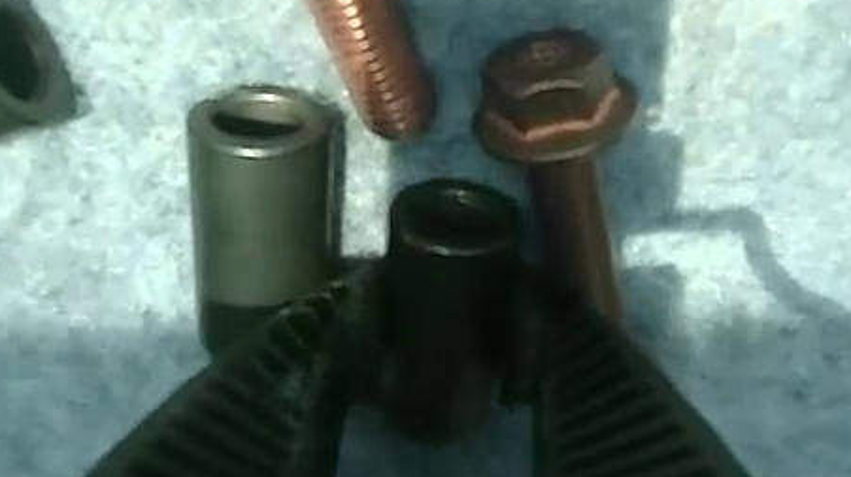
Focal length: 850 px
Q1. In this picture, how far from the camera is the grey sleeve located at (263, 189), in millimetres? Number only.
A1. 101

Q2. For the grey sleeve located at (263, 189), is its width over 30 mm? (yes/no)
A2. no

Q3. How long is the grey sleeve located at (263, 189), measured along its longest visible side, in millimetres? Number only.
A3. 31

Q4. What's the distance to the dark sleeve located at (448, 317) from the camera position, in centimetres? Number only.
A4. 10.9

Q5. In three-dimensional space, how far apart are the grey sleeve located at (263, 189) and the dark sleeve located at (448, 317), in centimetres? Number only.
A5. 2.9

